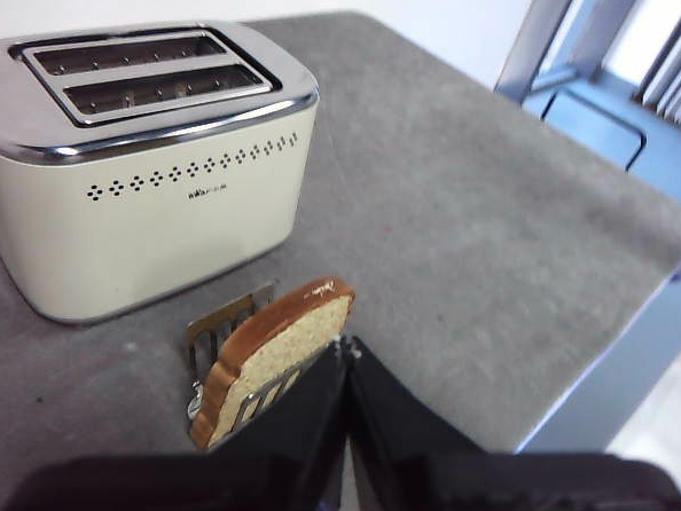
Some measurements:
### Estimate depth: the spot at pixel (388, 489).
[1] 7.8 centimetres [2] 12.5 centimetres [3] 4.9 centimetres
1

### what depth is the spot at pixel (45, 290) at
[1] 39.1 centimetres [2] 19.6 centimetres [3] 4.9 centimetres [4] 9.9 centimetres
1

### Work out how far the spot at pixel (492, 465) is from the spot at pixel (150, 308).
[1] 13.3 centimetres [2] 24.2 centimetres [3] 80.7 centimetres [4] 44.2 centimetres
4

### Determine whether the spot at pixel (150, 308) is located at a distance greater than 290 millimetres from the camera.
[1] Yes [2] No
1

